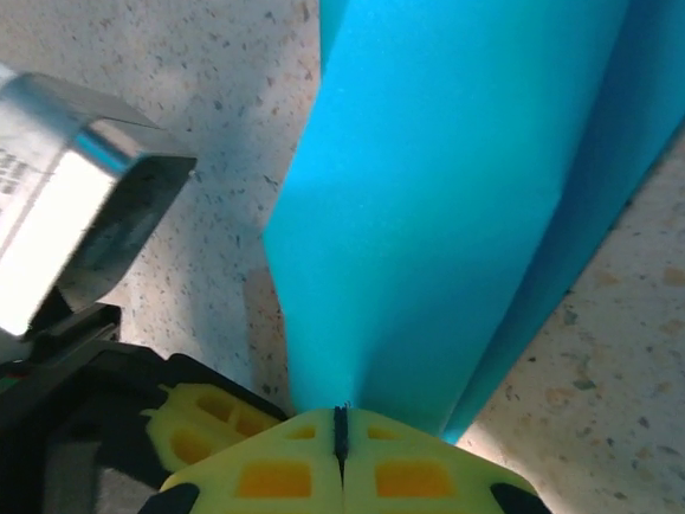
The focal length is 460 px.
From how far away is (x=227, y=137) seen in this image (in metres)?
0.142

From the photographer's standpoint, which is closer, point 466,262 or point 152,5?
point 466,262

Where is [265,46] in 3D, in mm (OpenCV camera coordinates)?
(-20, -56, 123)

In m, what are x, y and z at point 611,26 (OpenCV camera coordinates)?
(0.036, -0.031, 0.062)

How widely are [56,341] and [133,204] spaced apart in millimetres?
56

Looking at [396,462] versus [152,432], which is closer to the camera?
[396,462]

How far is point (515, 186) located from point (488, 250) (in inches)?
0.43

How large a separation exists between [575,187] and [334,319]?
4.8 centimetres

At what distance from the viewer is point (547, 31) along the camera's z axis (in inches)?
2.48

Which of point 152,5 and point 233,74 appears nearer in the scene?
point 233,74

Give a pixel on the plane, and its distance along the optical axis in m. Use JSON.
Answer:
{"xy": [453, 186], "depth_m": 0.073}

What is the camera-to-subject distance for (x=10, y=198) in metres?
0.078

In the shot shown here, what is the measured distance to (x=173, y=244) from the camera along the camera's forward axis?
179 mm

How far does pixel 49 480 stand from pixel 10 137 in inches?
2.66

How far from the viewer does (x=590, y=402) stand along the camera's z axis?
0.079 metres

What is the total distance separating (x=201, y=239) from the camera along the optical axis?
163 millimetres

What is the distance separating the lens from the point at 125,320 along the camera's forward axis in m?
0.229

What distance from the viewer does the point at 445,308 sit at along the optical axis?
0.080 metres
